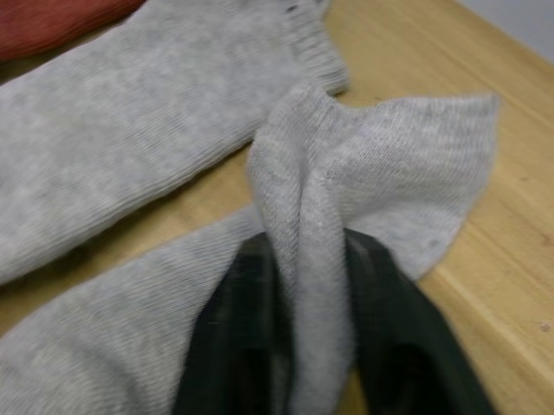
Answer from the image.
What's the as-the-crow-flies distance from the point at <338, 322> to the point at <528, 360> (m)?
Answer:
0.073 meters
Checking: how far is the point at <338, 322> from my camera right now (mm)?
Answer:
80 millimeters
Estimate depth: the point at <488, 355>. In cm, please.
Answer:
10.7 centimeters
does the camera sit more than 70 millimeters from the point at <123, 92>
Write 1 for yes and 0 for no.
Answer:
1
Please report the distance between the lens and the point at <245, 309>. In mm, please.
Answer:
67 millimeters
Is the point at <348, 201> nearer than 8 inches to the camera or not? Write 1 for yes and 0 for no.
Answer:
1
